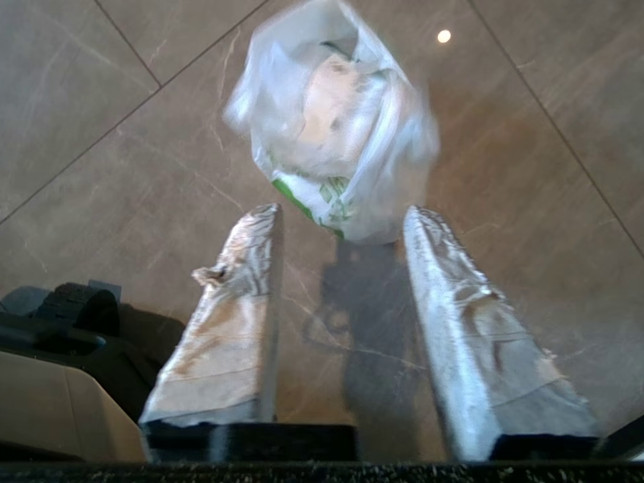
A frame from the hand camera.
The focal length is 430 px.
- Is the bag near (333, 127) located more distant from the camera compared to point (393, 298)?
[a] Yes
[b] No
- [b]
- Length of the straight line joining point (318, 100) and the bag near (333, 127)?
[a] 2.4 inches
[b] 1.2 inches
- [b]
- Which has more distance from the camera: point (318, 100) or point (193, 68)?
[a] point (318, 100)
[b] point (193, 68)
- [b]
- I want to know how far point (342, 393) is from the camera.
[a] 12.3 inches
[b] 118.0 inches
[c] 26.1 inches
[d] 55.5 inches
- [c]
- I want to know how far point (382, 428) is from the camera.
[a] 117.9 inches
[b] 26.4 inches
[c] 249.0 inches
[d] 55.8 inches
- [b]
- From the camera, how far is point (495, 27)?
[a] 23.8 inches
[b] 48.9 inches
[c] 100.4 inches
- [a]
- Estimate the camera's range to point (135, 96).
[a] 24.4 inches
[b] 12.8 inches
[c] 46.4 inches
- [a]
